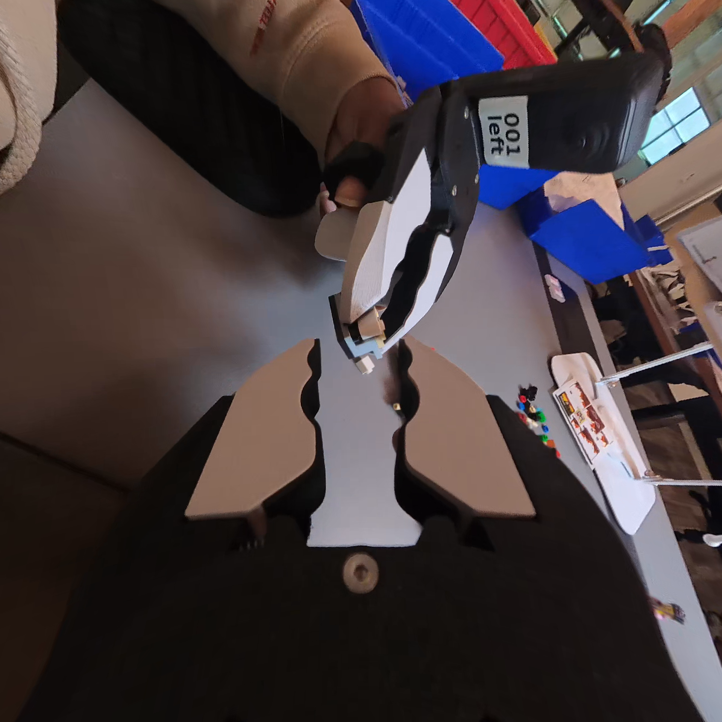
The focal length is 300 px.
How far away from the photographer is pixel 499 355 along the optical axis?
0.344m

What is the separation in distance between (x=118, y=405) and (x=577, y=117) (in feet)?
0.839

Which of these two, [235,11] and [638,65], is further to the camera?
[235,11]

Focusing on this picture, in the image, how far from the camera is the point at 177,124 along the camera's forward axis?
0.643ft

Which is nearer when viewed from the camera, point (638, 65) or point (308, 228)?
point (638, 65)

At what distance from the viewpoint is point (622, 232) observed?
519 millimetres

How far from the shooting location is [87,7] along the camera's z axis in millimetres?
186

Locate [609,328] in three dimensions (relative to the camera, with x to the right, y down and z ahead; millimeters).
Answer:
(1382, -183, 1685)

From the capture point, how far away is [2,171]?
0.123m

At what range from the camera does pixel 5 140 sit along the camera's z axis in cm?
12.1

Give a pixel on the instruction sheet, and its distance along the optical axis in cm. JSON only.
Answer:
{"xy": [584, 423], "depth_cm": 38.7}

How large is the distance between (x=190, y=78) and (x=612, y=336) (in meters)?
2.076

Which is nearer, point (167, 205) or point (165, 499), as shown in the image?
point (165, 499)

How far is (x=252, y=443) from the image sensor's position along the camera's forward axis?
7.7cm

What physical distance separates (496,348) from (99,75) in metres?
0.390

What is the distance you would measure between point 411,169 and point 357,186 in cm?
2.8

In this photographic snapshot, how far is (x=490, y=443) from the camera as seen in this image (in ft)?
0.254

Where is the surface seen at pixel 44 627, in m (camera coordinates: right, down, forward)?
(-0.103, 0.087, 0.098)
